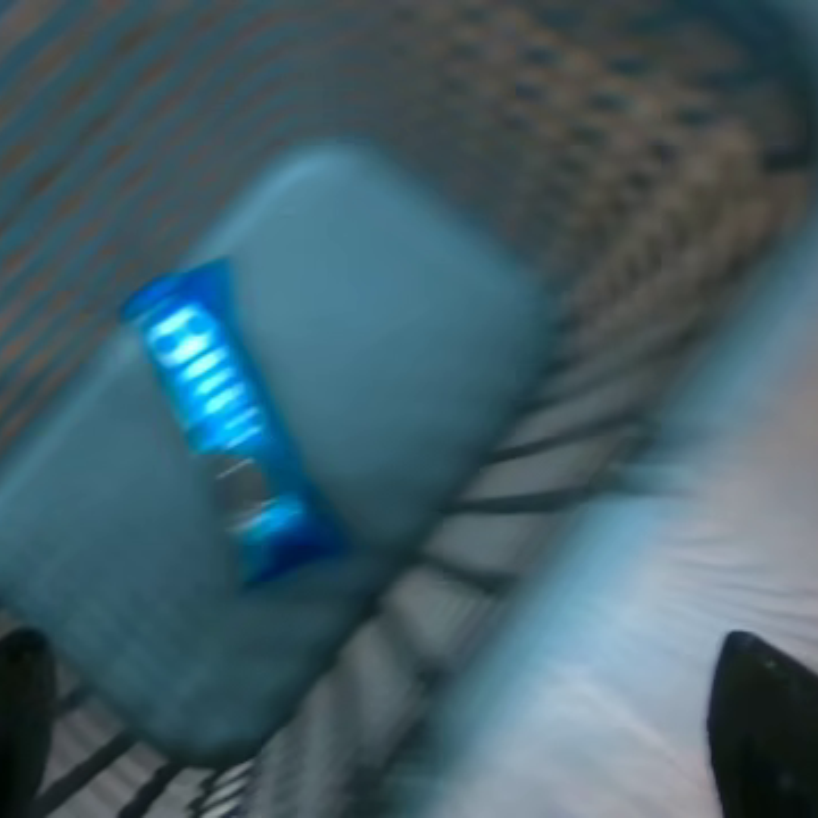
left shift needed to align gripper with the blue Oreo pack at (282, 523)?
Answer:
yes
Determine the axial distance between the fingertips and the blue Oreo pack at (282, 523). Answer in meters.
Answer:
0.292 meters
